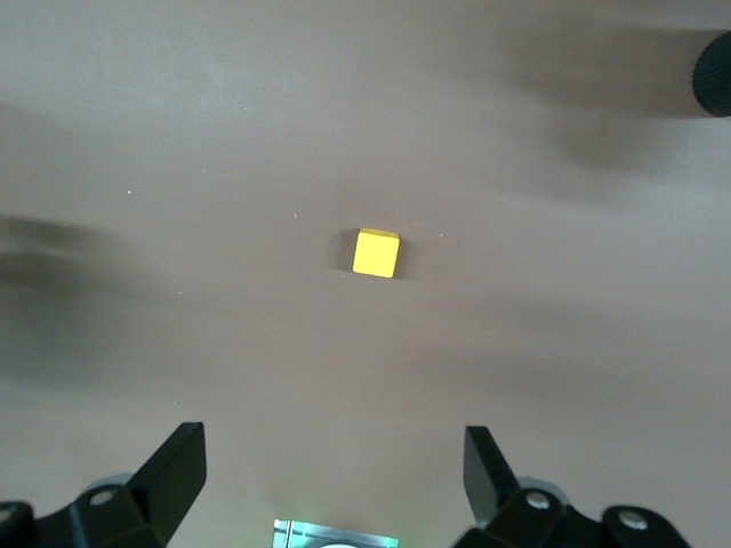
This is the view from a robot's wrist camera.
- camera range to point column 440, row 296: 59.7 cm.
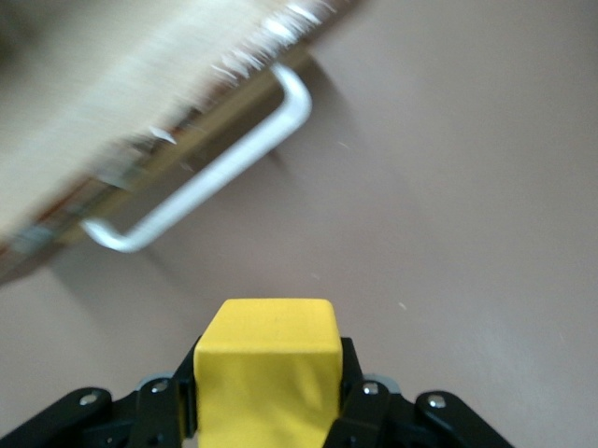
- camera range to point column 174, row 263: 38.7 cm.
